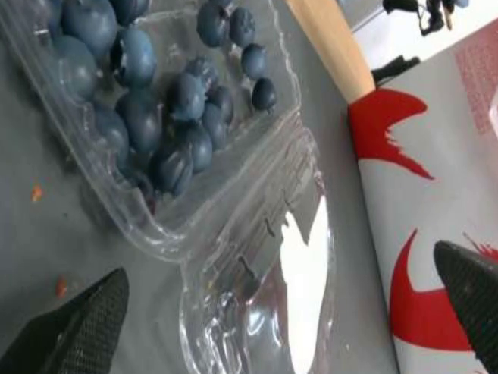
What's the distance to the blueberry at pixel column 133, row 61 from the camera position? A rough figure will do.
about 6 inches

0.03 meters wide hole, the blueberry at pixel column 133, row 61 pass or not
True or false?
true

